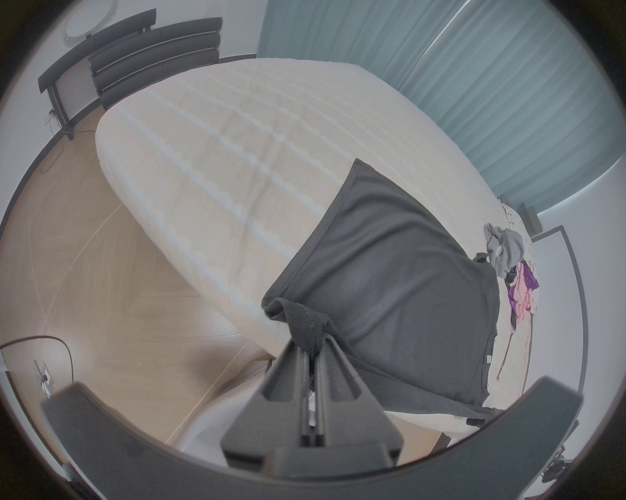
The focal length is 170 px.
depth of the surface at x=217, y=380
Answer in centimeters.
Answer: Roughly 42.7cm.
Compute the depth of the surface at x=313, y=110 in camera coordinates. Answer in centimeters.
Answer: Roughly 33.0cm.
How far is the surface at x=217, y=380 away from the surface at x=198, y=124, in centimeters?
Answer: Roughly 69.6cm.
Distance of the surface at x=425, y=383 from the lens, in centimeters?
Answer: Roughly 19.8cm.
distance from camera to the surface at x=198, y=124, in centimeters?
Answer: Roughly 22.0cm.
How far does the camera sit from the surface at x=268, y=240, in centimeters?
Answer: Roughly 20.2cm.
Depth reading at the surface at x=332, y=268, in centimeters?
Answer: Roughly 21.3cm.
